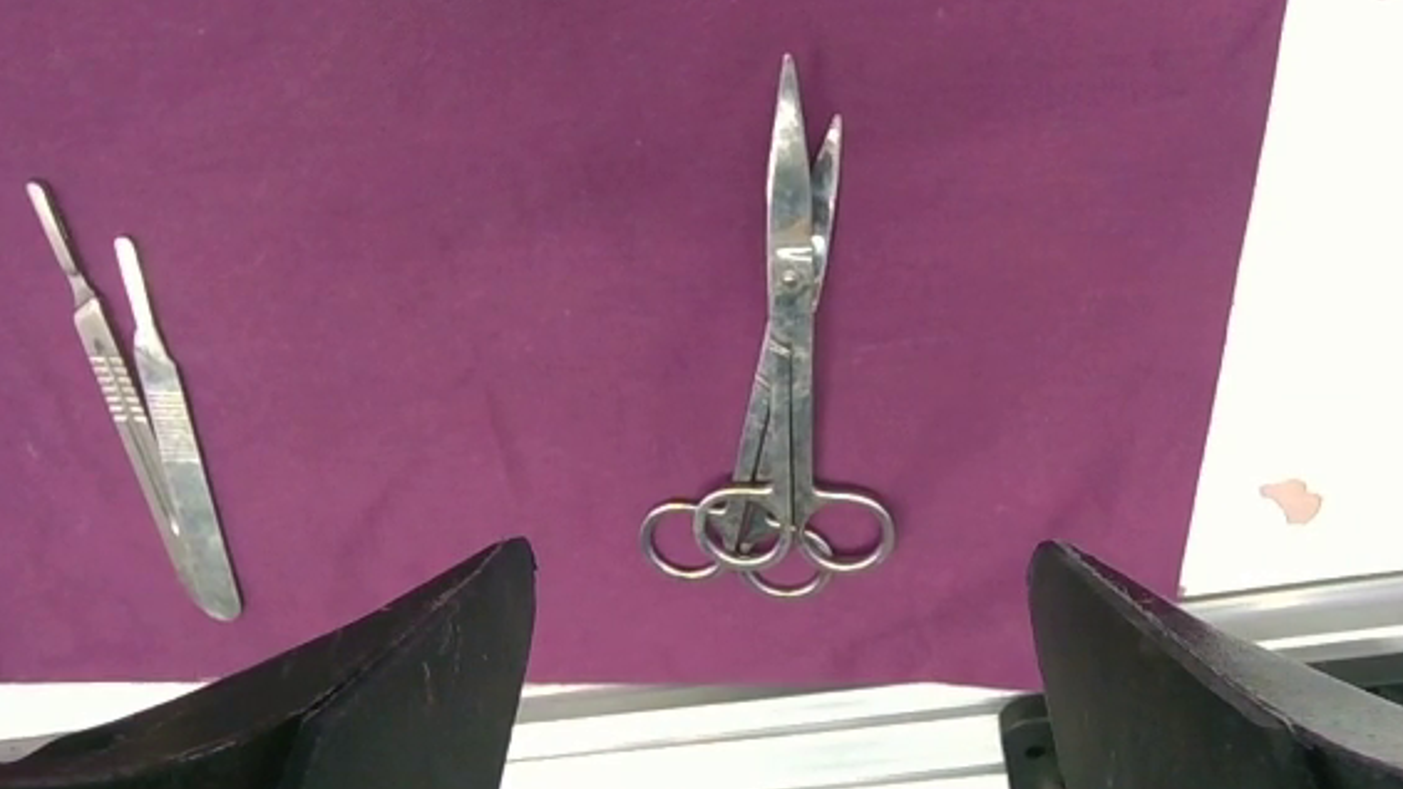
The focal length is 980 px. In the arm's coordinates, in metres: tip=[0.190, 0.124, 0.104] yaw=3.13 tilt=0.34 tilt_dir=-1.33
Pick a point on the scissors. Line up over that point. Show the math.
Scissors: pixel (785, 313)
Going straight down, the gripper lands at: (819, 321)
Offset right in the picture ≈ -0.008 m
Offset up in the picture ≈ 0.002 m
Picture right, in the arm's axes = (cos(yaw), sin(yaw)) = (cos(3.13), sin(3.13)) = (-1.000, 0.012)
Picture up, in the arm's axes = (-sin(yaw), cos(yaw)) = (-0.012, -1.000)
Move = offset right × picture right + offset up × picture up = -0.008 × (-1.000, 0.012) + 0.002 × (-0.012, -1.000) = (0.008, -0.002) m
Goal = tip + move = (0.190, 0.124) + (0.008, -0.002) = (0.198, 0.122) m
Length of the move = √(0.008² + (-0.002)²) = 0.008 m
Already lined up (within 0.02 m)? 0.008 < 0.02, so yes
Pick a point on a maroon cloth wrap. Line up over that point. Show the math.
Maroon cloth wrap: pixel (423, 88)
Going straight down, the gripper lands at: (819, 321)
Offset right in the picture ≈ -0.086 m
Offset up in the picture ≈ 0.051 m
Picture right, in the arm's axes = (cos(yaw), sin(yaw)) = (cos(3.13), sin(3.13)) = (-1.000, 0.012)
Picture up, in the arm's axes = (-sin(yaw), cos(yaw)) = (-0.012, -1.000)
Move = offset right × picture right + offset up × picture up = -0.086 × (-1.000, 0.012) + 0.051 × (-0.012, -1.000) = (0.085, -0.052) m
Goal = tip + move = (0.190, 0.124) + (0.085, -0.052) = (0.275, 0.072) m
Length of the move = √(0.085² + (-0.052)²) = 0.100 m
Already lined up (within 0.02 m)? 0.100 ≥ 0.02, so no
